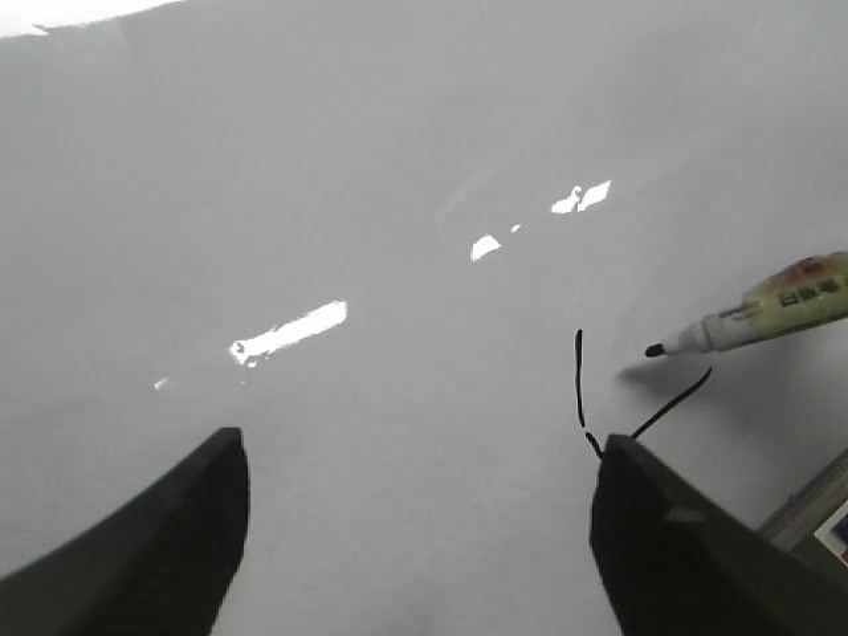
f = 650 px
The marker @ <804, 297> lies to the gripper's right.
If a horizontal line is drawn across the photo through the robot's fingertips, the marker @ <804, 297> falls above it.
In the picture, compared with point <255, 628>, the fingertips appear higher.
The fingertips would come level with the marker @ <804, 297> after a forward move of 12.1 cm.
